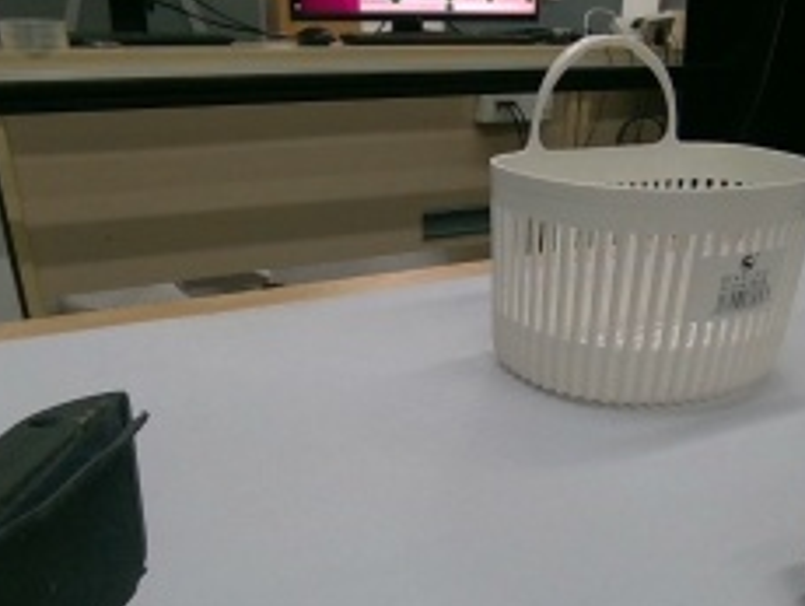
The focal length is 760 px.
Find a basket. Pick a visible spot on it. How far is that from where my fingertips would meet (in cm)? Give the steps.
Where the fingertips would meet: at (475, 425), depth ≈ 11.4 cm
Basket: at (652, 271), depth ≈ 31.5 cm
Ahead = object depth - fingertip depth = 31.5 - 11.4 = 20.1 cm
Right of the fingertips ≈ 9.1 cm
Down from the fingertips ≈ -5.1 cm
Distance = √(ahead² + right² + down²) = √(20.1² + 9.1² + (-5.1)²) = 22.6 cm
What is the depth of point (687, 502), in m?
0.281
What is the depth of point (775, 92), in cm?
129.5
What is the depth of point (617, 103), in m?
1.716
